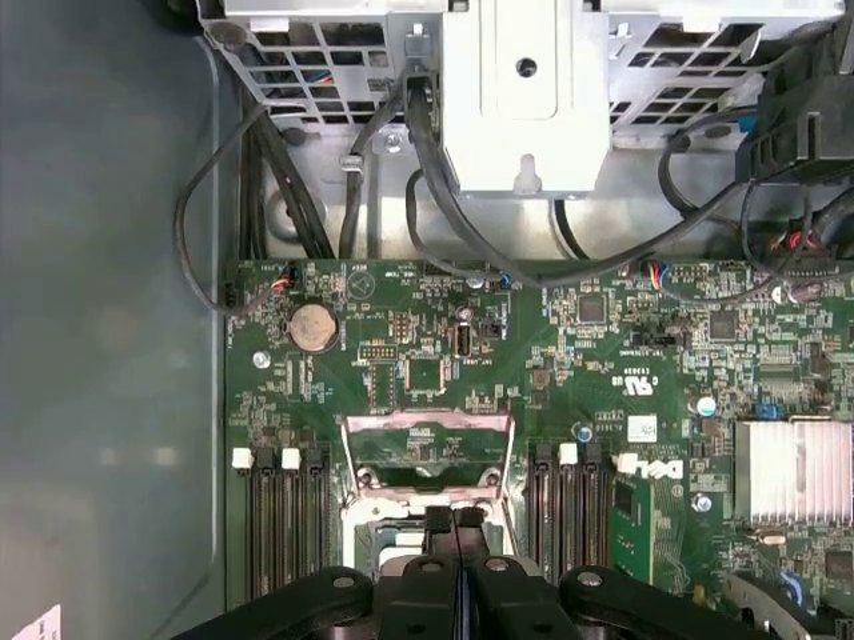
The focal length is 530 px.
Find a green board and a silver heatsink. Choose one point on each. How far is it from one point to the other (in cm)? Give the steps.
Green board: at (603, 356), depth: about 23.3 cm
Silver heatsink: at (793, 466), depth: about 22.4 cm
Difference in the image plane: about 9.2 cm
Depth difference = 23.3 - 22.4 = 0.9 cm
Distance = sqrt(difference in the image plane^2 + depth difference^2) = sqrt(9.2^2 + 0.9^2) = 9.2 cm
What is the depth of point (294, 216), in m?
0.24
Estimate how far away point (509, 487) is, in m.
0.23
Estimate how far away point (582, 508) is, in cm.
23.0
